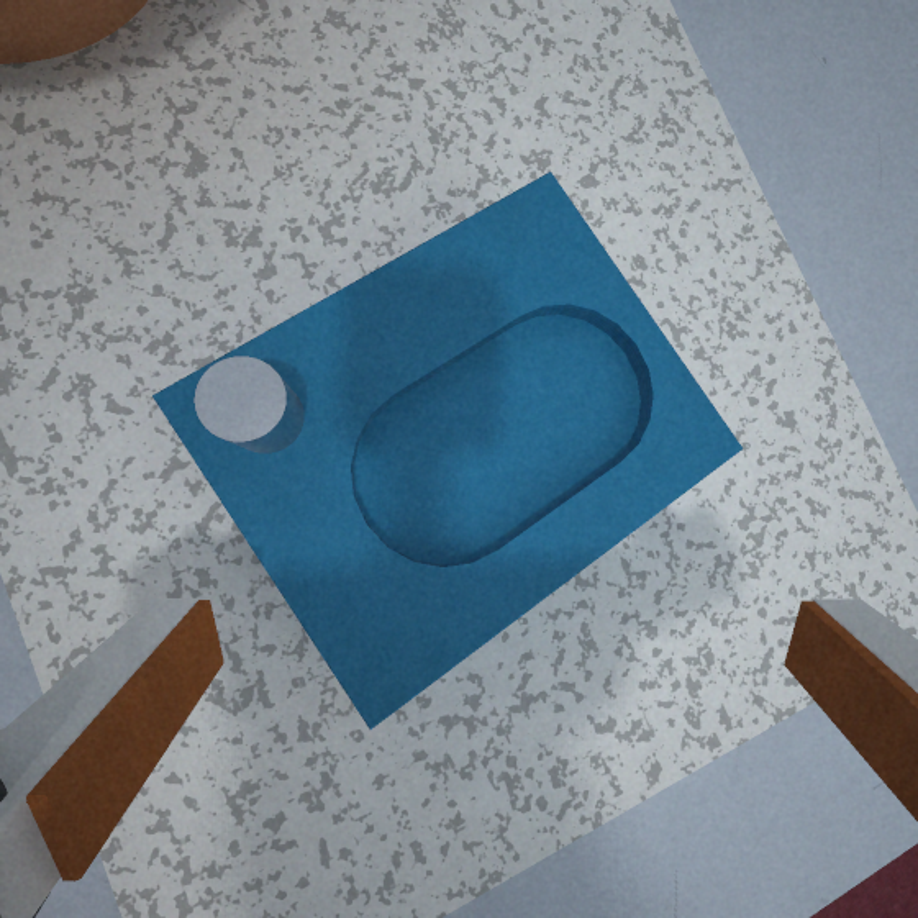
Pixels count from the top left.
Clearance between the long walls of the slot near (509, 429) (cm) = 4.6
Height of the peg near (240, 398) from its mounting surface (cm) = 1.8
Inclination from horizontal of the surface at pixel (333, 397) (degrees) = 0
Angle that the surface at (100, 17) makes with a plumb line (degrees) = 27
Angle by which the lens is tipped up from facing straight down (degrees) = 10
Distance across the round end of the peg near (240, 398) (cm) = 1.8
